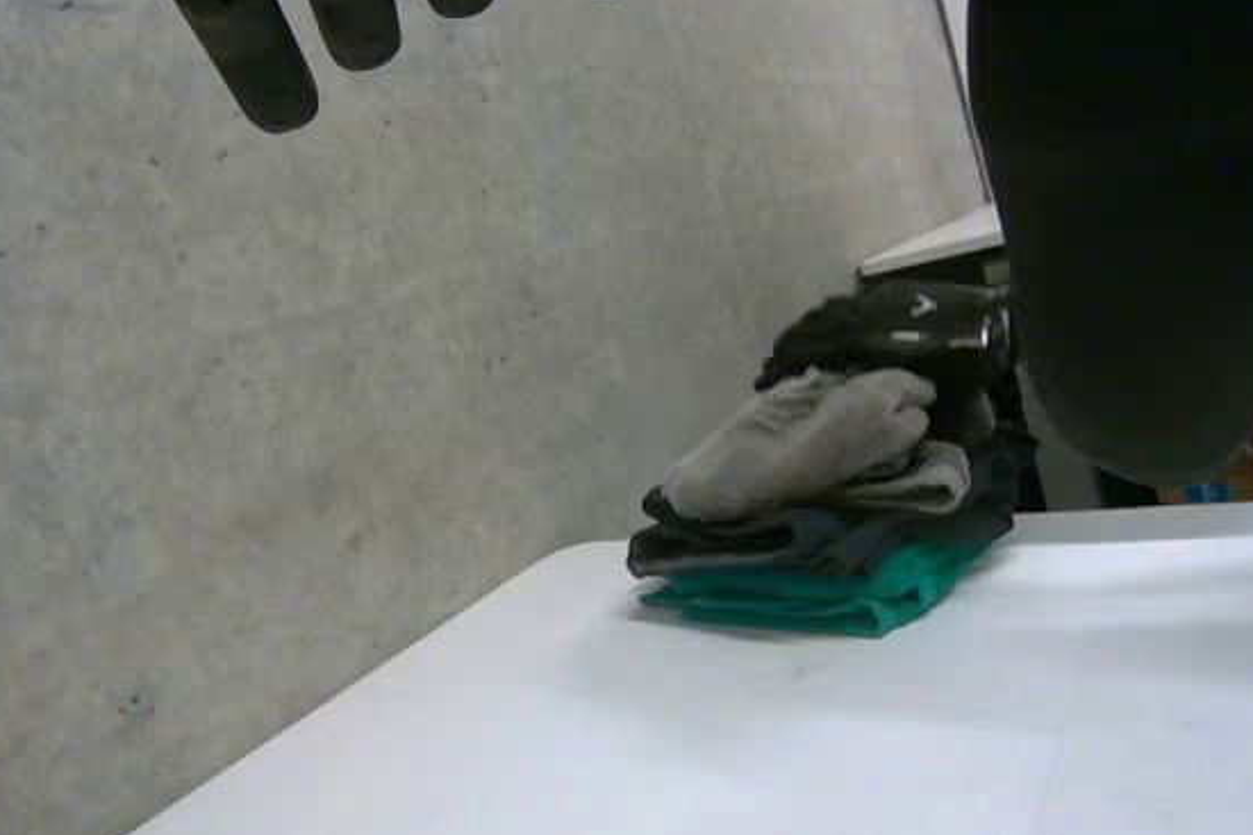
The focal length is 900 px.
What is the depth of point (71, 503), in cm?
59.1
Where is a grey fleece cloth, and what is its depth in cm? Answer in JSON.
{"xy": [806, 435], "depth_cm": 57.4}
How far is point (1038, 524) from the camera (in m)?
0.655
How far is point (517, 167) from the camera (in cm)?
100.4
